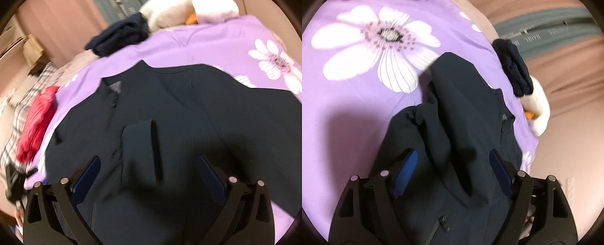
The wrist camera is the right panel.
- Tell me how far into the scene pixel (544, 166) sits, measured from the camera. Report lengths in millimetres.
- 923 millimetres.
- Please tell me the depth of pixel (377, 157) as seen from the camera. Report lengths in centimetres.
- 9.7 centimetres.
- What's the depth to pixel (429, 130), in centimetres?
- 13.7 centimetres.
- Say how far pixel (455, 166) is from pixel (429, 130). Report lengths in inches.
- 2.5 inches.
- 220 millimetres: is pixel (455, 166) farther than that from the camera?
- No.
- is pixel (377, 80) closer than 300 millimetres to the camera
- Yes.
